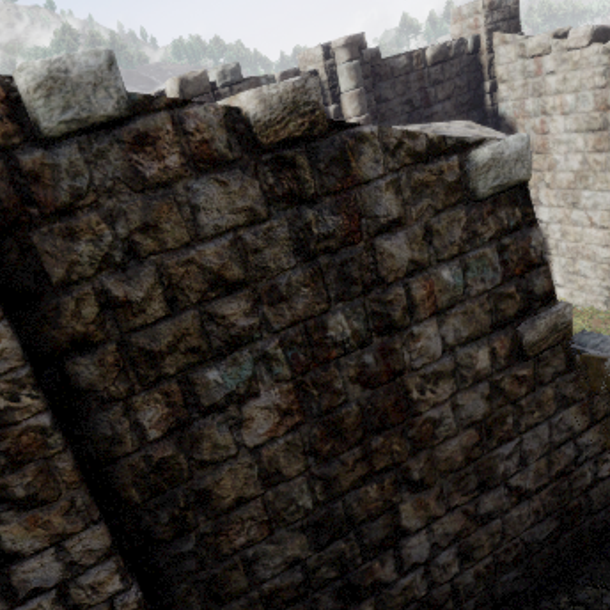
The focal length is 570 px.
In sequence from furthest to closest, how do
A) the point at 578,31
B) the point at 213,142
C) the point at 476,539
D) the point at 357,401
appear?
the point at 578,31 > the point at 476,539 > the point at 357,401 > the point at 213,142

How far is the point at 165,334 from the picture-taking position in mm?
4400

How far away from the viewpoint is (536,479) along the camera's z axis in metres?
6.88

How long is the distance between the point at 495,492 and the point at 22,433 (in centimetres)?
524

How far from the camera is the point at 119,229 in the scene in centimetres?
410

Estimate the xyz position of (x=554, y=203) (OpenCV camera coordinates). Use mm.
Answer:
(6801, -2723, 16103)

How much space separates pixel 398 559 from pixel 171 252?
165 inches

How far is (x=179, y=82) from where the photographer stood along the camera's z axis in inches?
475

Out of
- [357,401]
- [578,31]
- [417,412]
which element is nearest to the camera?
[357,401]

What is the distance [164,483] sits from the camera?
463cm

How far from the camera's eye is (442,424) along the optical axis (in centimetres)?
597

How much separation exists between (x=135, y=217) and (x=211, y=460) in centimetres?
213

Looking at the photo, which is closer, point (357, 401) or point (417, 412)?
point (357, 401)

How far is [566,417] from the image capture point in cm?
688

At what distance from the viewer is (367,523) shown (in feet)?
19.0

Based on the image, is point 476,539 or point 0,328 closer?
point 0,328

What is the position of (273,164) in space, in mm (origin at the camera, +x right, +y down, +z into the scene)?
(-252, -1084, 4548)

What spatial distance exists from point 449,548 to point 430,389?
2.12m

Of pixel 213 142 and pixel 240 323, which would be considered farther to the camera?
pixel 240 323

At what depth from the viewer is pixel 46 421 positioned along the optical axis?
3.72 meters

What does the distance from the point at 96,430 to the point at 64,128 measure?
7.15 ft

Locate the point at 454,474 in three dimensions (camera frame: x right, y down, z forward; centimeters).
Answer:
(165, 190, 622)

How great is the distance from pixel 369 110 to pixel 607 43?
215 inches
